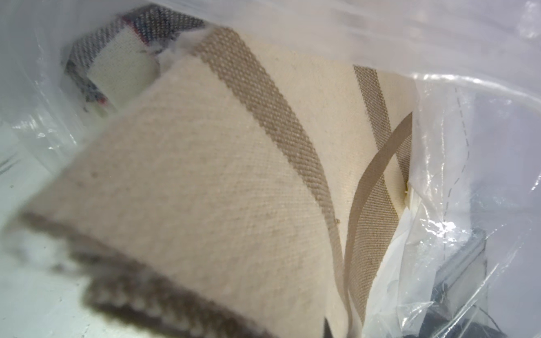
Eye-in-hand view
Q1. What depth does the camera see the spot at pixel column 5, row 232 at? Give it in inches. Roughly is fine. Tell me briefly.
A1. Looks like 7 inches.

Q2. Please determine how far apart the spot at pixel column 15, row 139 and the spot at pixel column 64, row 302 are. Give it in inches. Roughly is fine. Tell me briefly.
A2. Around 4 inches.

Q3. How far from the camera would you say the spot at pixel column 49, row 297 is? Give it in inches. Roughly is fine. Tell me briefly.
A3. 8 inches from the camera.

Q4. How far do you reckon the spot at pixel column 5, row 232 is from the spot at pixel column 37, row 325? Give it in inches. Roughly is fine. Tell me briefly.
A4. Roughly 2 inches.

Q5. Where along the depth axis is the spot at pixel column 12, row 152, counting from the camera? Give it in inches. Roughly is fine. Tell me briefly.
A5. Looks like 7 inches.

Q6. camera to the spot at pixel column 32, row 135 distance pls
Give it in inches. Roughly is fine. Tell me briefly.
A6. Somewhere near 8 inches.

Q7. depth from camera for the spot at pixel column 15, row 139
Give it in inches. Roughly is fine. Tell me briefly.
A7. Its depth is about 7 inches.

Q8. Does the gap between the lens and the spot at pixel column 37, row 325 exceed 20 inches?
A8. no

